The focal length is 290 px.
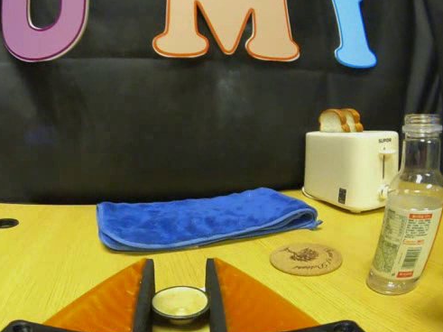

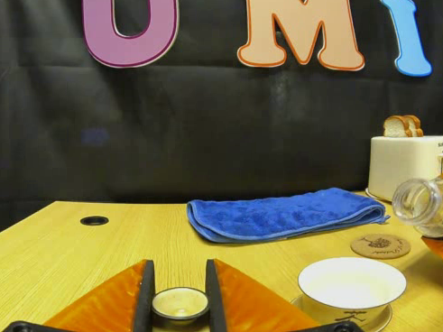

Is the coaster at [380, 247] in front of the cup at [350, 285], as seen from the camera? No
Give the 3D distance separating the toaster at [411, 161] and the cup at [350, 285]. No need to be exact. 17 in
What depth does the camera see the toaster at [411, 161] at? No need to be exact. 20 in
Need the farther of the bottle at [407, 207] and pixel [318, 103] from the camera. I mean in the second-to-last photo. Pixel [318, 103]
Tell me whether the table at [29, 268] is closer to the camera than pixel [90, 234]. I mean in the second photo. Yes
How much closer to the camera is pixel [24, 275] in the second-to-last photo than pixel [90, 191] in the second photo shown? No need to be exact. 14 in
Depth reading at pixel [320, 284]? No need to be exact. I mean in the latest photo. 8 in
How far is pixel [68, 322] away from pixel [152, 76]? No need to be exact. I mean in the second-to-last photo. 21 in
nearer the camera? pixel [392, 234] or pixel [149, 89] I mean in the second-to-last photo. Pixel [392, 234]
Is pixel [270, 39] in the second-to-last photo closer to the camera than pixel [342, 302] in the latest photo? No
